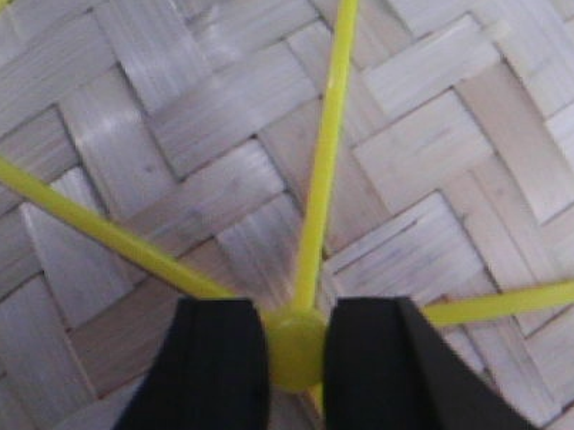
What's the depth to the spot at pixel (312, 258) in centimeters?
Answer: 13.6 cm
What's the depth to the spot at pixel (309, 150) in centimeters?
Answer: 14.1 cm
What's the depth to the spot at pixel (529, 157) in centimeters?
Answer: 14.6 cm
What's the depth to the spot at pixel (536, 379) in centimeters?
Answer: 13.7 cm
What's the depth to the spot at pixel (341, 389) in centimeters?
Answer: 9.7 cm
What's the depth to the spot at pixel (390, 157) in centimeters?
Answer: 14.2 cm
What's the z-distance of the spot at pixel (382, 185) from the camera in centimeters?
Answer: 14.0 cm
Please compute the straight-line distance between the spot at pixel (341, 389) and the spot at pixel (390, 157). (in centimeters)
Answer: 5.9 cm
